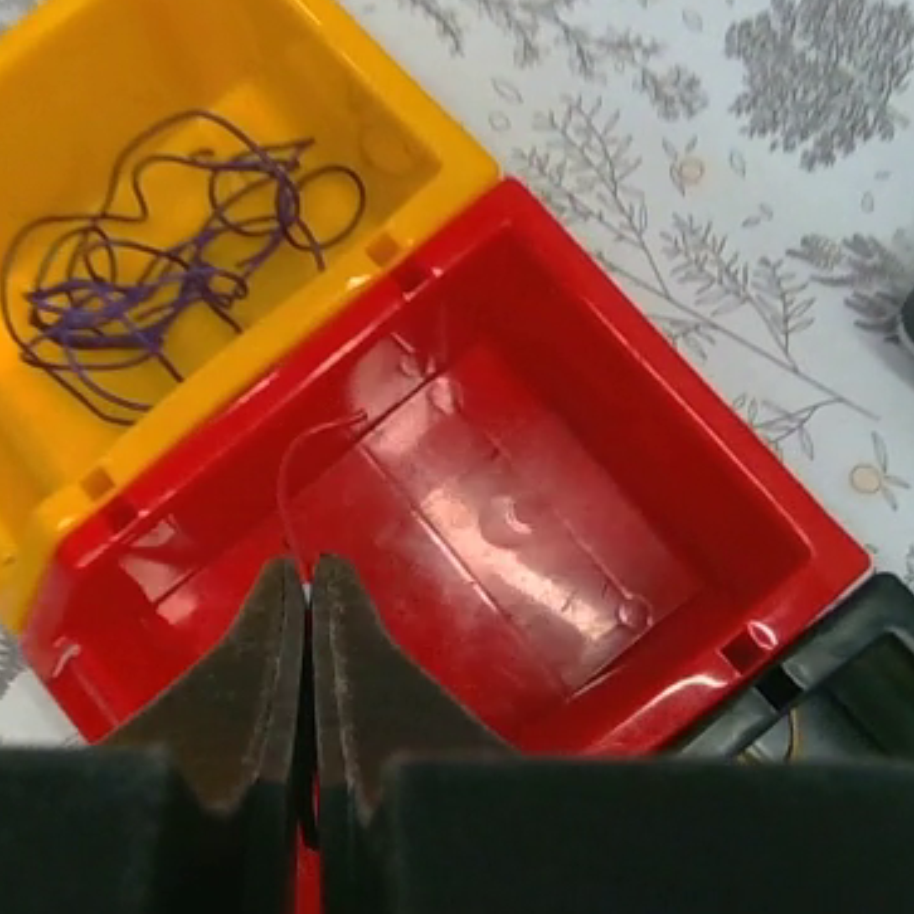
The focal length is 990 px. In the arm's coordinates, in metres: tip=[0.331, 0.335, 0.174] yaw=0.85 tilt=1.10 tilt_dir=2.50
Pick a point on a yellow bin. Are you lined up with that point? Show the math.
Yellow bin: pixel (195, 13)
Going straight down, the gripper lands at: (393, 629)
Error right in the image ≈ -0.050 m
Error up in the image ≈ 0.173 m
Image right, in the arm's axes = (cos(yaw), sin(yaw)) = (cos(0.85), sin(0.85)) = (0.660, 0.751)
Image up, in the arm's axes = (-sin(yaw), cos(yaw)) = (-0.751, 0.660)
Move = error right × image right + error up × image up = -0.050 × (0.660, 0.751) + 0.173 × (-0.751, 0.660) = (-0.163, 0.077) m
Target = tip + move = (0.331, 0.335) + (-0.163, 0.077) = (0.168, 0.412) m
Length of the move = √((-0.163)² + 0.077²) = 0.180 m
Lined up (within 0.02 m)? 0.180 ≥ 0.02, so no
